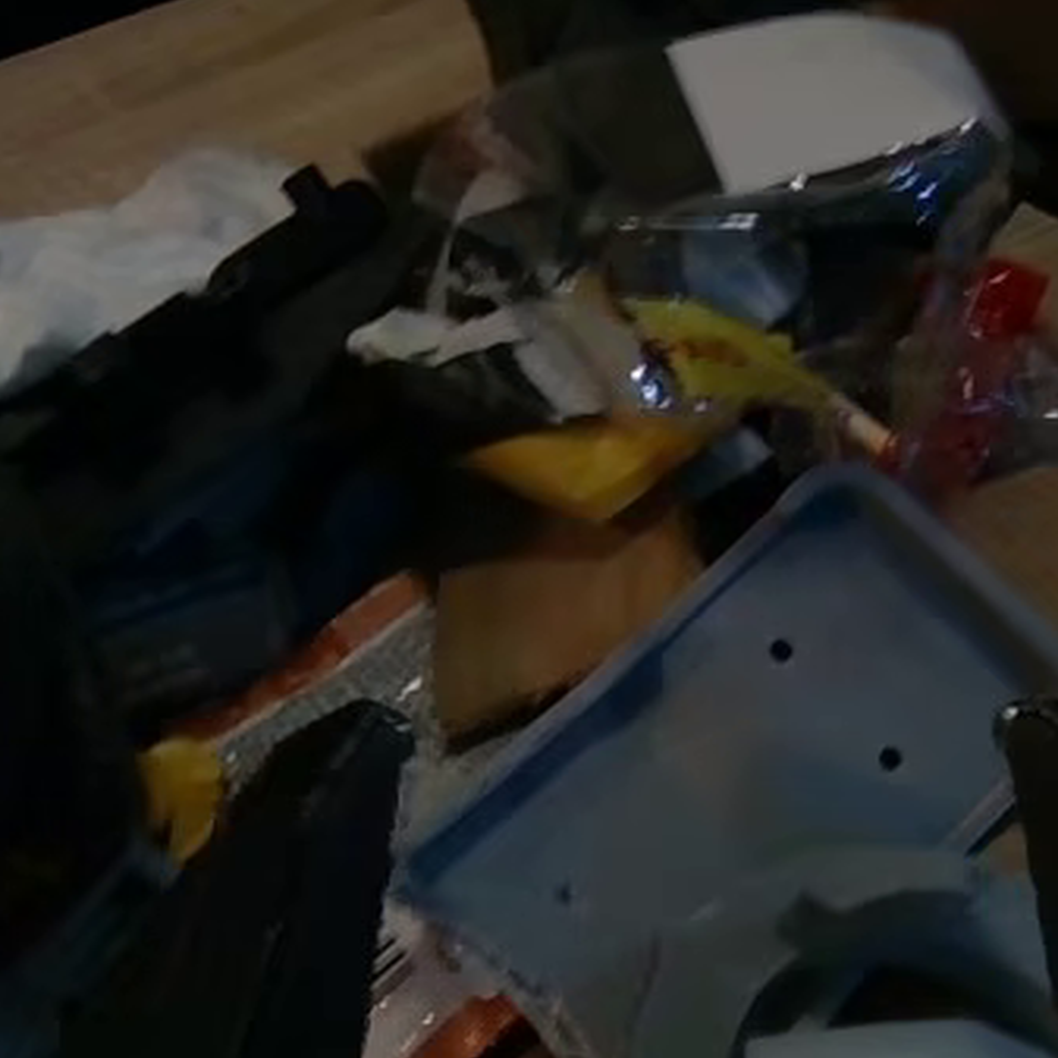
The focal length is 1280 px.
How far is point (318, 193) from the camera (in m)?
0.226
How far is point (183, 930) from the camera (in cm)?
7.9
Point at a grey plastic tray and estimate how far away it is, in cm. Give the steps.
Pixel: (817, 695)
Edge pixels: (518, 999), (986, 571)
Span in pixels = √((986 − 518)² + (999 − 571)²) = 634 px
True span ≈ 8.1 cm
Depth = focal length × true span ÷ span in pixels = 1280 × 8.1 ÷ 634 = 16.4 cm
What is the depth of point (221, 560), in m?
0.210
